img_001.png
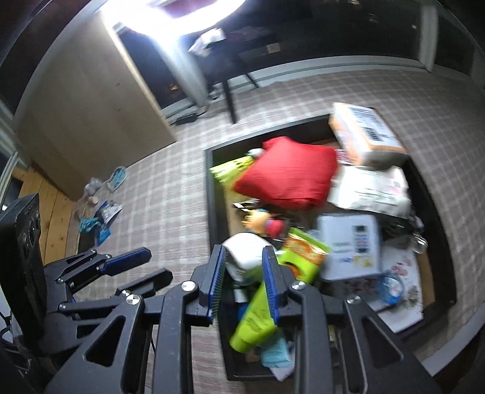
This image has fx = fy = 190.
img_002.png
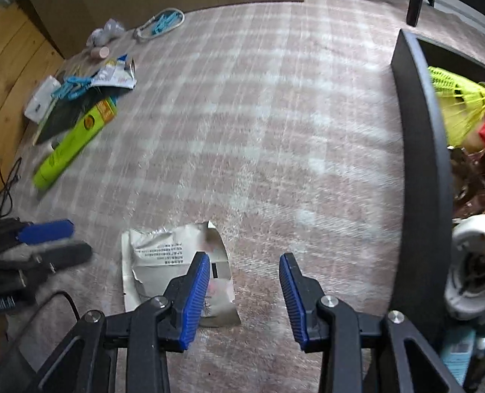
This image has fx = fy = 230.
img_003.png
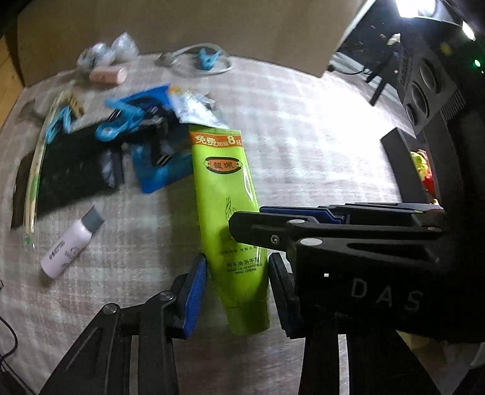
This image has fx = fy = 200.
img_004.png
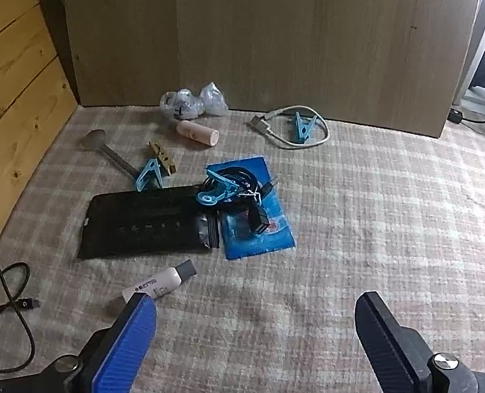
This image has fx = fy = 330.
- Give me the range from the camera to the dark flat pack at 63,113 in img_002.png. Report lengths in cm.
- 25.4 centimetres
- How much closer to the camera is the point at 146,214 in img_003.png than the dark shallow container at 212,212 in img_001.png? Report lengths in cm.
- 9.8 centimetres
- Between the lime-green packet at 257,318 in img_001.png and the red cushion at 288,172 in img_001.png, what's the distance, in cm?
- 16.0 centimetres
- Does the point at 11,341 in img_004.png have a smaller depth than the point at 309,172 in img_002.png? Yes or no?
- No
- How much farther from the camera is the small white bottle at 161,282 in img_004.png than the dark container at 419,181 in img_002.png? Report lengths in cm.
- 15.7 centimetres
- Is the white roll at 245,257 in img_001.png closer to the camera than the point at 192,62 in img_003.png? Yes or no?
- Yes
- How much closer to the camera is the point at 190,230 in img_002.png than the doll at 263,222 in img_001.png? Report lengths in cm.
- 5.6 centimetres
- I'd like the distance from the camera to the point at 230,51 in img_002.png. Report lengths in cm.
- 20.8 centimetres
